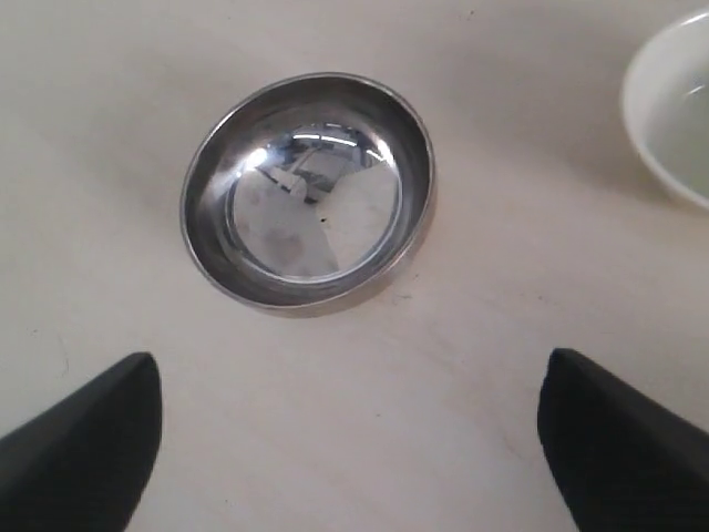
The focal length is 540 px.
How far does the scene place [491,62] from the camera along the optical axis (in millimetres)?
356

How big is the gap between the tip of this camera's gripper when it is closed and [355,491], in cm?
17.7

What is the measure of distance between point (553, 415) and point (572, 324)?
0.580ft

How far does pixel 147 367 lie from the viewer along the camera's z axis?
0.362 feet

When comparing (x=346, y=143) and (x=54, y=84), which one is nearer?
(x=346, y=143)

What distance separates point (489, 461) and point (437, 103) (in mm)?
216

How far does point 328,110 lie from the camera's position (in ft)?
1.11

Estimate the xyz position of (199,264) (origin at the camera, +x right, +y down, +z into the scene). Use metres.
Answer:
(-0.082, 0.011, 0.295)

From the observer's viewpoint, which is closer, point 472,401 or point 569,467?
point 569,467

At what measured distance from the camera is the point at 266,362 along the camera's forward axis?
0.31 m

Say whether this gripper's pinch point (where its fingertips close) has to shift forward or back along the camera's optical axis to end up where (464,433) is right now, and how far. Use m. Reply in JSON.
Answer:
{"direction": "forward", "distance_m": 0.149}

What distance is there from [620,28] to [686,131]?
3.24 inches

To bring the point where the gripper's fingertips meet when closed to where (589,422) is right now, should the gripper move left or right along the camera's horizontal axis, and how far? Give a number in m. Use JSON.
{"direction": "right", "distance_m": 0.043}

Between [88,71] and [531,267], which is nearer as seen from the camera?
[531,267]

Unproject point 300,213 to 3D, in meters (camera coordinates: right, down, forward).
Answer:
(-0.033, -0.019, 0.348)

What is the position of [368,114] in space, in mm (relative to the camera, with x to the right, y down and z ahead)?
(9, -79, 333)

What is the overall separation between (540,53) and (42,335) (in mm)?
371

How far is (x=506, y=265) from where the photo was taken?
29.8 cm

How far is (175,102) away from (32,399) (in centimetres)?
22.9

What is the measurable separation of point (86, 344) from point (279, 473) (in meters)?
0.16

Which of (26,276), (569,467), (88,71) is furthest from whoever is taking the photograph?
(88,71)

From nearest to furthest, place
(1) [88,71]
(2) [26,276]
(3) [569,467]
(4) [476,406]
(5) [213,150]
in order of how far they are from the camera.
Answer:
(3) [569,467] < (4) [476,406] < (5) [213,150] < (2) [26,276] < (1) [88,71]

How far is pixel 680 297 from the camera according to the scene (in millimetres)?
268

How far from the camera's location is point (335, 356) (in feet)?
1.00

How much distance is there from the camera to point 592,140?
31.4cm

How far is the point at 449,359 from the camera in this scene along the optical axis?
0.29 m

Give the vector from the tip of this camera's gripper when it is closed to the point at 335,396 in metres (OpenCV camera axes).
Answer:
(-0.009, 0.050, 0.174)
